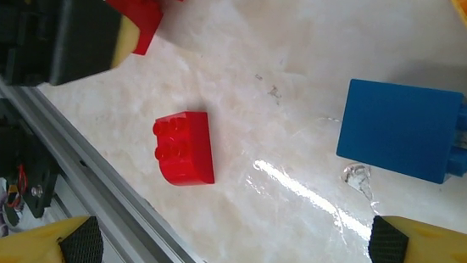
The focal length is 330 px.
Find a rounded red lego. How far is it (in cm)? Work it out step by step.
Pixel: (186, 148)
Edges: (179, 112), (186, 185)
Size in the image = √((186 − 179)² + (185 − 112)²) = 73 px
Real size ≈ 4.8 cm
Depth = focal length × real size / size in the image = 330 × 4.8 / 73 = 21.7 cm
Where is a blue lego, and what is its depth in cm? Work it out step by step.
Pixel: (400, 130)
Edges: (400, 172), (417, 87)
Size in the image = √((417 − 400)² + (172 − 87)²) = 87 px
Real size ≈ 3.1 cm
Depth = focal length × real size / size in the image = 330 × 3.1 / 87 = 11.8 cm
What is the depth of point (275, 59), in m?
0.192
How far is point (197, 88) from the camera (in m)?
0.230
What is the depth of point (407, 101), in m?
0.119
